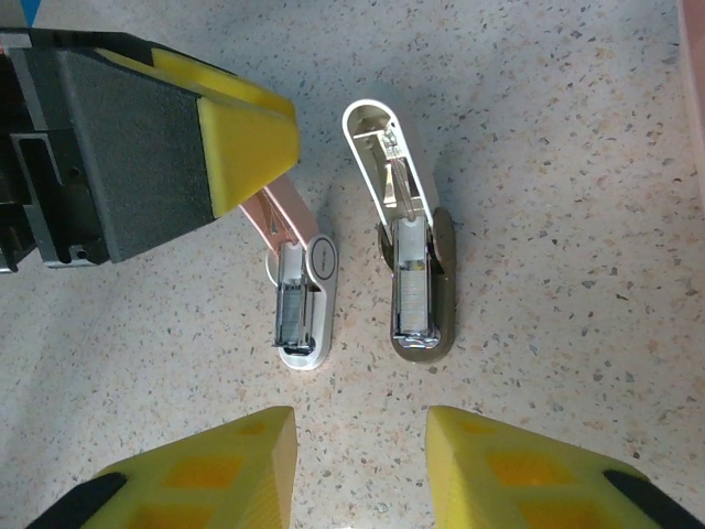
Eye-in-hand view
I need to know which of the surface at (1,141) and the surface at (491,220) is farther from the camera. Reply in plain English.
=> When the surface at (1,141) and the surface at (491,220) are compared by camera distance, the farther is the surface at (491,220).
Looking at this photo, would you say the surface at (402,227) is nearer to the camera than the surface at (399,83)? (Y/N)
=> Y
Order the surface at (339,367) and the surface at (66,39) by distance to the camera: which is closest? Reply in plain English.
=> Between the surface at (66,39) and the surface at (339,367), the nearer to the camera turns out to be the surface at (66,39).
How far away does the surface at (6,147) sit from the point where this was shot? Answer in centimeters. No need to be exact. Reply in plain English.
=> The surface at (6,147) appears at a camera distance of 12 cm.
